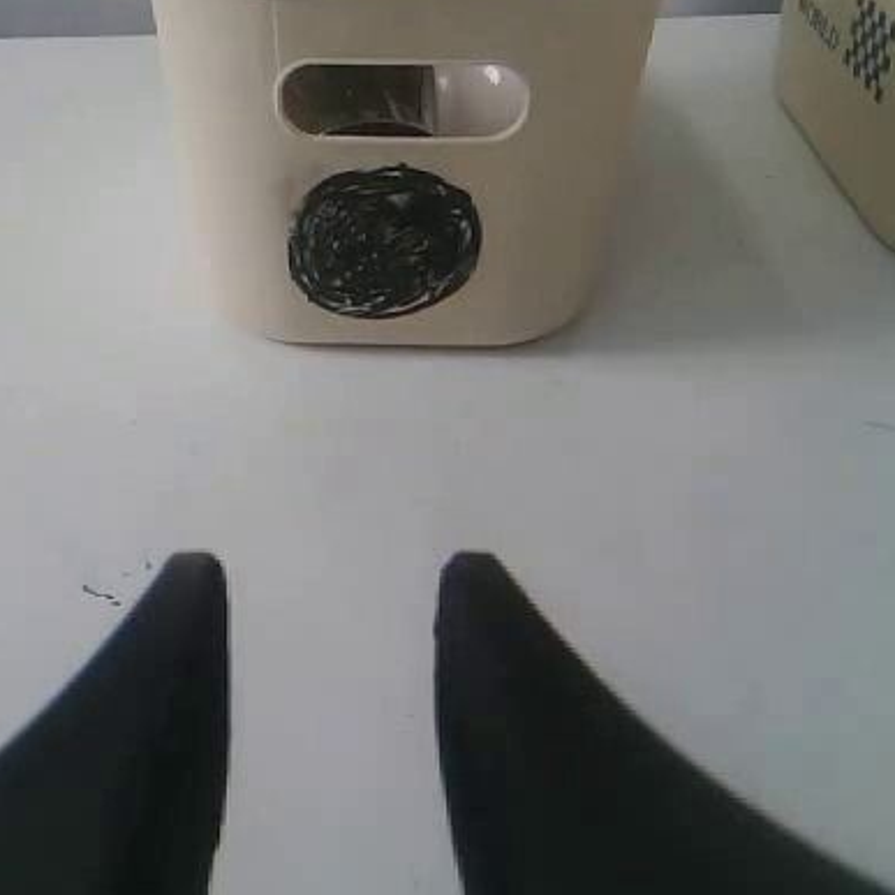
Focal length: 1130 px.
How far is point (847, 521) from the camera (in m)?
0.357
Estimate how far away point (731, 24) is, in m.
0.720
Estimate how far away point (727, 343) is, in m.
0.435
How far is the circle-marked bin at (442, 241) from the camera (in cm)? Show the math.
Actual size ~ 15.3 cm
Edges: (169, 85), (637, 85)
Size in the image = 637 - 169 = 468 px
Depth = focal length * actual size / size in the image = 1130 * 15.3 / 468 = 36.9 cm
